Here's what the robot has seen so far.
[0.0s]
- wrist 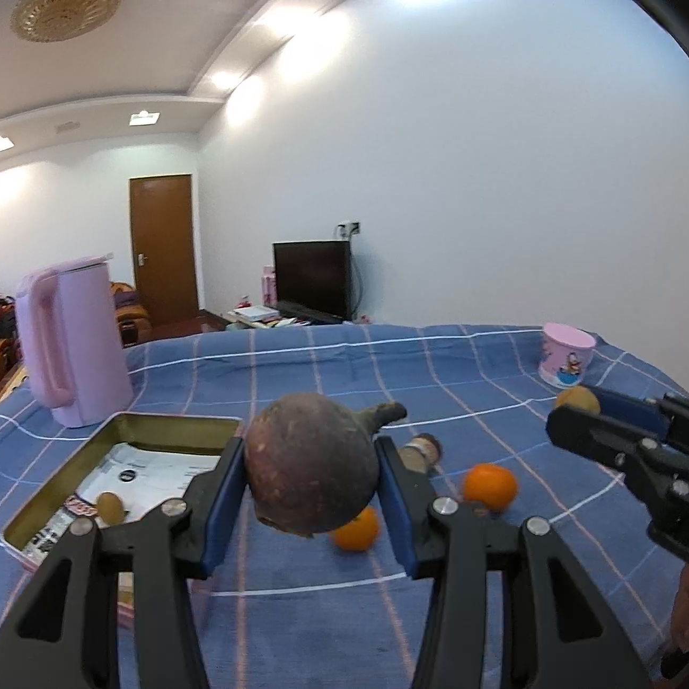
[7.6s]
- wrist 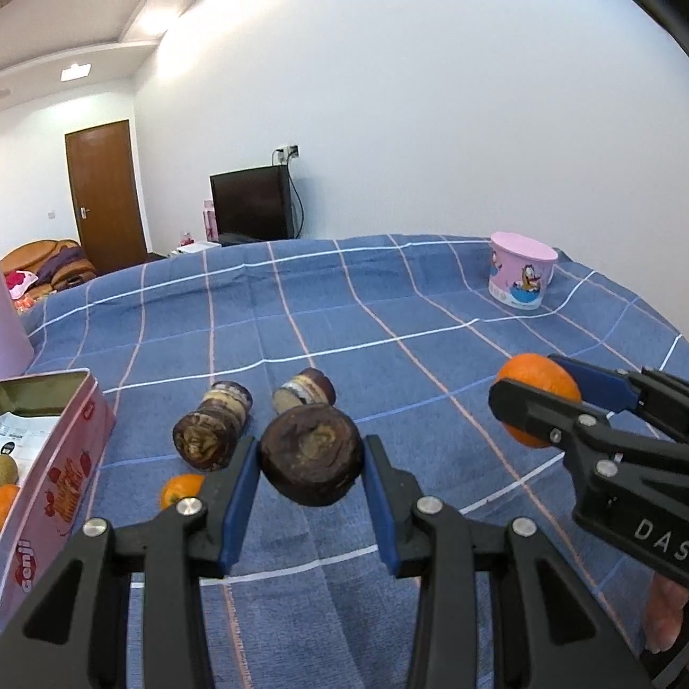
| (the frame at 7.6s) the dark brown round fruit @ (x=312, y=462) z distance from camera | 0.106 m. |
